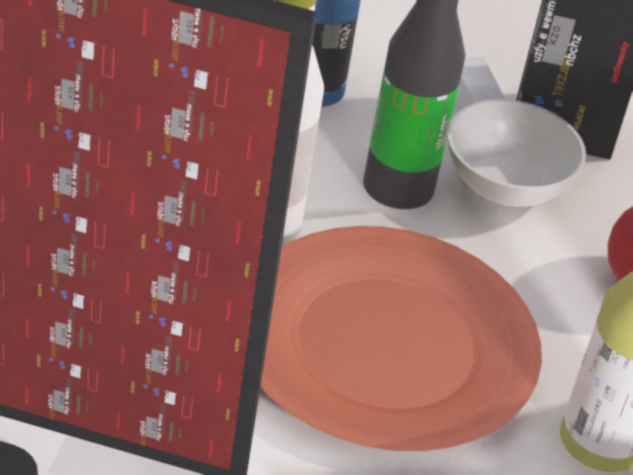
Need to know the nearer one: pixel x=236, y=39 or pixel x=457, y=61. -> Pixel x=236, y=39.
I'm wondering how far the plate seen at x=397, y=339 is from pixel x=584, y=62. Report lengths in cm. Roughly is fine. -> ~30 centimetres.
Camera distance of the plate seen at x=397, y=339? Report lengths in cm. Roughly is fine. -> ~121 centimetres.
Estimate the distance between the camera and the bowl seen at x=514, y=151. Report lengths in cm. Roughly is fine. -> ~139 centimetres.
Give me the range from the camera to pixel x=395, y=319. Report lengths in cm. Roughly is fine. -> ~123 centimetres.
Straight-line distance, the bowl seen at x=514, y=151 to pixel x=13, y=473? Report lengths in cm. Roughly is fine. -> ~54 centimetres.
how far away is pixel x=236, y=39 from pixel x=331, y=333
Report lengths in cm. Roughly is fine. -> ~52 centimetres.
